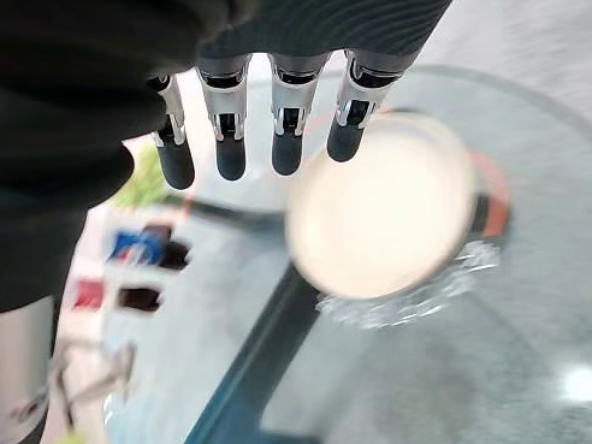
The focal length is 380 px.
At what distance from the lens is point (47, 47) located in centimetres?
4.4

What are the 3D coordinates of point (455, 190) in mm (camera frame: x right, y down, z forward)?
(138, -26, 353)

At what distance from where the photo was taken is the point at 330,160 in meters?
0.46

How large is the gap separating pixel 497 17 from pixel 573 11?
12.1 centimetres

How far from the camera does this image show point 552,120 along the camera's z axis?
2.303 feet

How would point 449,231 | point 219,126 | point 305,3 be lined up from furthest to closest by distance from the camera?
point 449,231, point 219,126, point 305,3

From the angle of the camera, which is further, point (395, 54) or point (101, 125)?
point (395, 54)

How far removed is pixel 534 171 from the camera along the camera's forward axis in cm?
70.2

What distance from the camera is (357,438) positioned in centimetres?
76.3

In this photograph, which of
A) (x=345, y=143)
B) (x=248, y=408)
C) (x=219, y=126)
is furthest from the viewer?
(x=248, y=408)

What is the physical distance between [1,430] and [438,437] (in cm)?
77.0

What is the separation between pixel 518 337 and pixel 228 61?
694mm

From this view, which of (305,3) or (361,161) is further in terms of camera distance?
(361,161)

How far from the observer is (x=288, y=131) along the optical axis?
0.18 meters

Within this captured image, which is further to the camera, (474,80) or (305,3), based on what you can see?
(474,80)

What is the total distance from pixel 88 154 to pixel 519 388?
2.431 feet

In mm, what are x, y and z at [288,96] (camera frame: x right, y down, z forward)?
(-3, -49, 156)

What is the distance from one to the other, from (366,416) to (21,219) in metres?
0.84

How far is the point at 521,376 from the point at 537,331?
0.246 feet

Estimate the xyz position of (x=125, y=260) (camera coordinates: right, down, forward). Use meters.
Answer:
(-0.269, 0.061, 0.576)

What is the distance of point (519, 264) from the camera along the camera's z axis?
676 millimetres

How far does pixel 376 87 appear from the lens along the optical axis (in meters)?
0.14

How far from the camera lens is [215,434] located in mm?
540
